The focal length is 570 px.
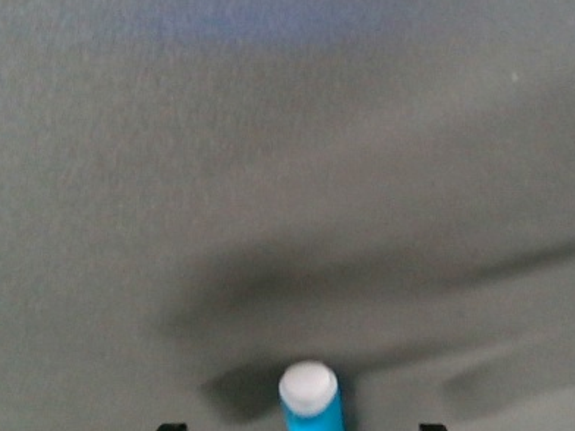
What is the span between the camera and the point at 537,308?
13.2 cm

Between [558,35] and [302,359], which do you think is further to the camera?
[302,359]

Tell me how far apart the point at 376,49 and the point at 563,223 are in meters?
0.057

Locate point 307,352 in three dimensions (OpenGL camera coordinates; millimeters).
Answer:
(5, -35, -142)

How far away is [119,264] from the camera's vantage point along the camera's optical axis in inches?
5.00

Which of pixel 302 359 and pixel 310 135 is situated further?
pixel 302 359

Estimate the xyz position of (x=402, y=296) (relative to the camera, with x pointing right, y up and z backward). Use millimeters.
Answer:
(27, -19, -131)

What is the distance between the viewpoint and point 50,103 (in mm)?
106

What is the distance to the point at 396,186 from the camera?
11.4cm

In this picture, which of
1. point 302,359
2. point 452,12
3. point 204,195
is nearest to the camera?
point 452,12

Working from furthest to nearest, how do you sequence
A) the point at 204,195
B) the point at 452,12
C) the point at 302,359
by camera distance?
the point at 302,359, the point at 204,195, the point at 452,12

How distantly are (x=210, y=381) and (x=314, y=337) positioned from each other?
3.2 cm

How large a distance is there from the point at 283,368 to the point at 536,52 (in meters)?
0.095

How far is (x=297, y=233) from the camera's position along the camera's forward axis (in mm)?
121

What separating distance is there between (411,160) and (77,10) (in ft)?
0.209

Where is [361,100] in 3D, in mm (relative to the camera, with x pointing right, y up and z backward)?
(14, 21, -103)

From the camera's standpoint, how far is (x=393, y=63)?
10.0cm

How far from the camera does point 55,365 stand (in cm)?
14.7

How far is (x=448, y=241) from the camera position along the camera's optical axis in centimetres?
12.1

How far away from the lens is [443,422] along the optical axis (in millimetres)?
159

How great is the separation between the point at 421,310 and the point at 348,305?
18 mm

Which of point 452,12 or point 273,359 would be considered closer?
point 452,12

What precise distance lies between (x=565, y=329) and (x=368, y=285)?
53mm
